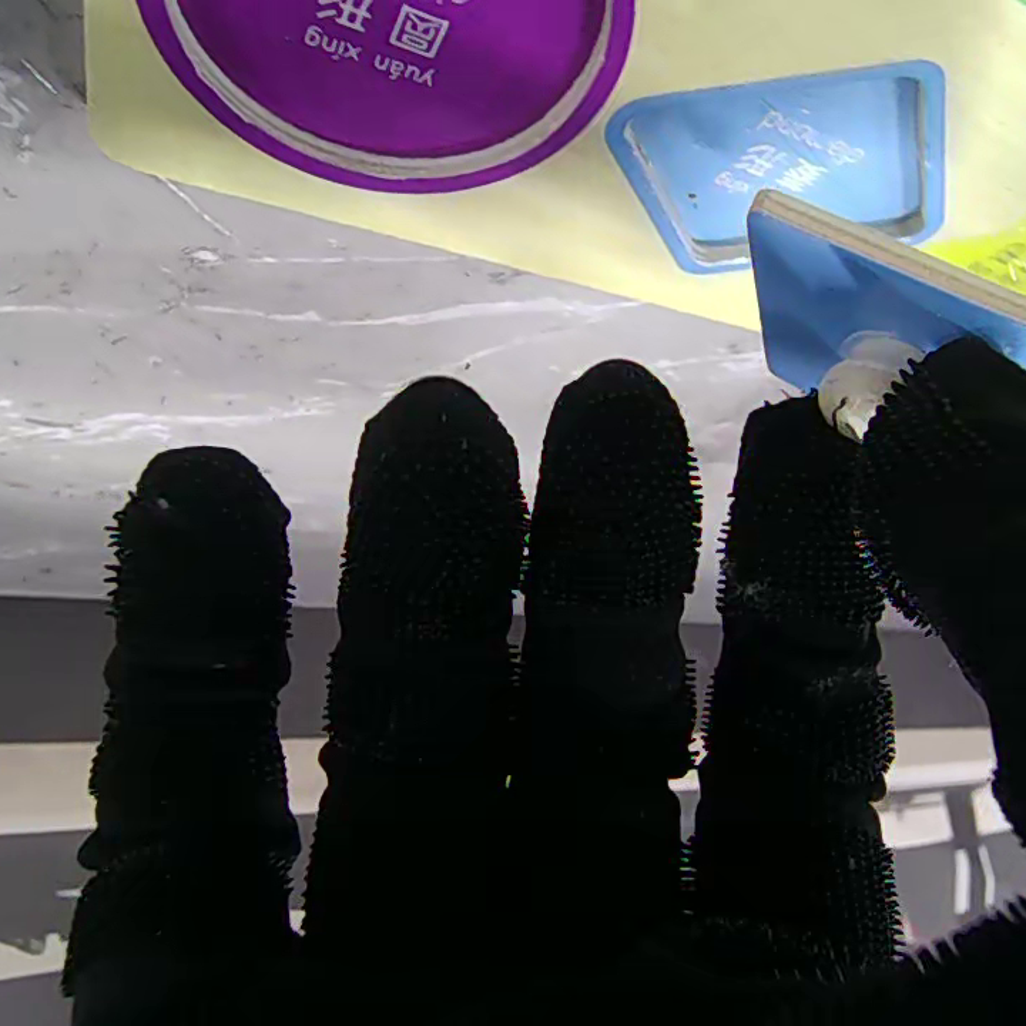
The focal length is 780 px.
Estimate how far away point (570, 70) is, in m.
0.089
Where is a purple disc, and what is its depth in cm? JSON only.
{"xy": [402, 94], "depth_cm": 9.1}
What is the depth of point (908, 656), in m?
0.718
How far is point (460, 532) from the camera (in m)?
0.087
